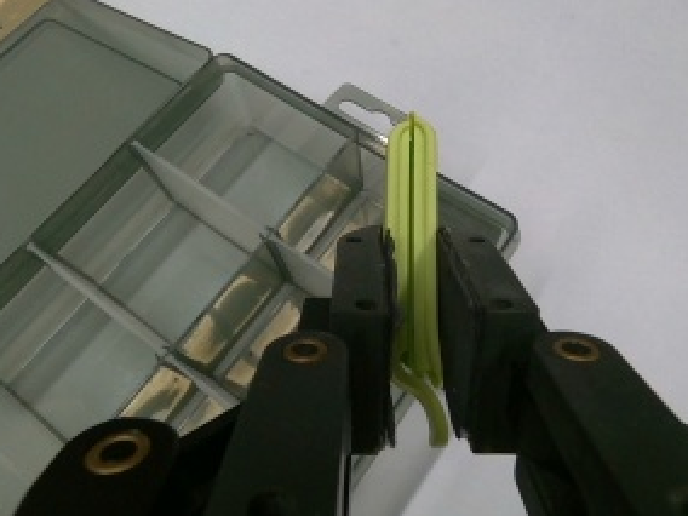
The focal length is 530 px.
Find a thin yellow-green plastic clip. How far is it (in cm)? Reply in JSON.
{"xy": [415, 238], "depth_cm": 9.4}
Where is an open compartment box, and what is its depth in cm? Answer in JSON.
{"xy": [139, 258], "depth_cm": 21.1}
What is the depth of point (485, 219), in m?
0.172
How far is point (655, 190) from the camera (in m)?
0.214
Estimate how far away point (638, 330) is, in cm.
19.3
